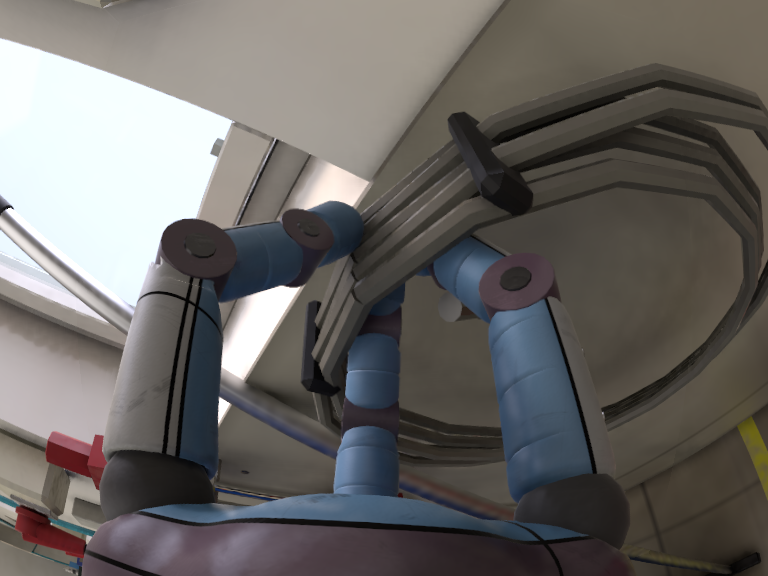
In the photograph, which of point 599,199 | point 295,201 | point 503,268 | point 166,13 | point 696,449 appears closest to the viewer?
point 503,268

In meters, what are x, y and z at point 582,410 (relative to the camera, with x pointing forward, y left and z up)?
(0.055, -0.032, -0.020)

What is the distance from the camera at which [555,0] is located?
4.61 inches

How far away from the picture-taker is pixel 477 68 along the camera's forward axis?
13.9 centimetres

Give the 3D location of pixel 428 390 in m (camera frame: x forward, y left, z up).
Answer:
(0.312, -0.036, -0.084)

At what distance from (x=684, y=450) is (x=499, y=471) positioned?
62.6cm

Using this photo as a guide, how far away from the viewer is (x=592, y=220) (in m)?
0.20

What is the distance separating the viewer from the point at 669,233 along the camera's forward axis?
0.689ft

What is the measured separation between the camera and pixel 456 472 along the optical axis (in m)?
0.48

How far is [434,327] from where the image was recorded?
25.4 centimetres

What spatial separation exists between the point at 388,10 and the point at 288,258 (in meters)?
0.11

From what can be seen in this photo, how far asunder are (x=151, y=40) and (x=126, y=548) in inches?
6.79

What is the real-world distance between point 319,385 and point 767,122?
7.34 inches

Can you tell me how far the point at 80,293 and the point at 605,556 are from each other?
0.34 meters

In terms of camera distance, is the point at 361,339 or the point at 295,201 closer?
the point at 361,339

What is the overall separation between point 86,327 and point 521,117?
0.67 meters

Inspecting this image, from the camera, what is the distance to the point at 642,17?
11.8 cm

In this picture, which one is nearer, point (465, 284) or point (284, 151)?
point (465, 284)

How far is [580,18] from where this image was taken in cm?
12.2

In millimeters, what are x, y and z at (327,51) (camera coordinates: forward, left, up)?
(136, 23, 94)

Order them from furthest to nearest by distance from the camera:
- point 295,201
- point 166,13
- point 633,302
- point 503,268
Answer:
point 295,201 → point 633,302 → point 166,13 → point 503,268

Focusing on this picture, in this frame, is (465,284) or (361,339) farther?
(361,339)

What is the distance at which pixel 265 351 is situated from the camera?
0.26 meters
